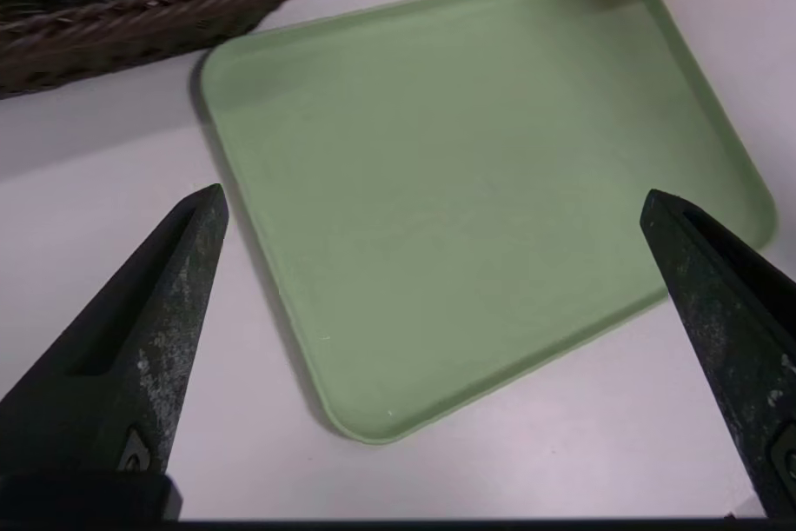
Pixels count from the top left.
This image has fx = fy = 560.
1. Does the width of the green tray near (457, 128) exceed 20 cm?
Yes
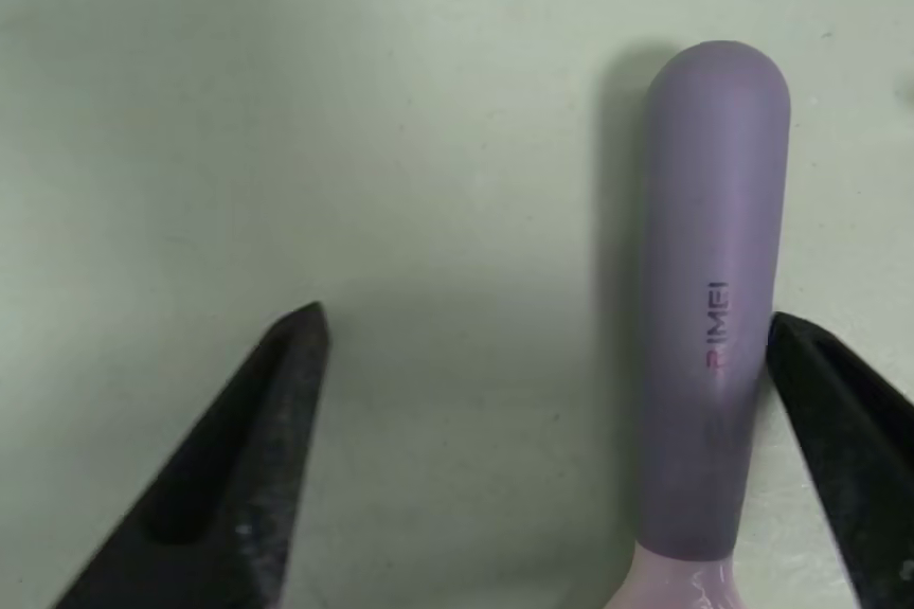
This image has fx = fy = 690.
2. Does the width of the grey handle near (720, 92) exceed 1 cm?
Yes
